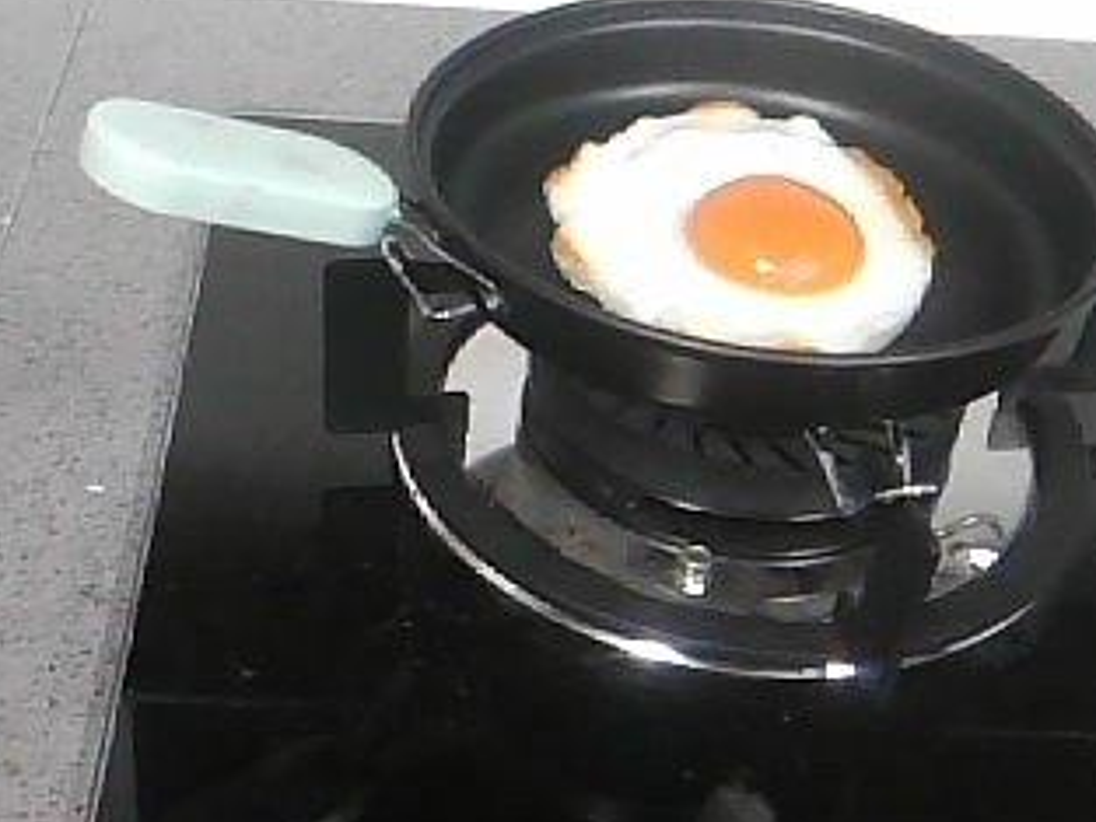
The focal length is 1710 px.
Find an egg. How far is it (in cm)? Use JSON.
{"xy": [726, 222], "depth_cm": 39.6}
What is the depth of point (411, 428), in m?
0.437
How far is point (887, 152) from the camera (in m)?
0.447
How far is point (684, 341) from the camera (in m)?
0.338
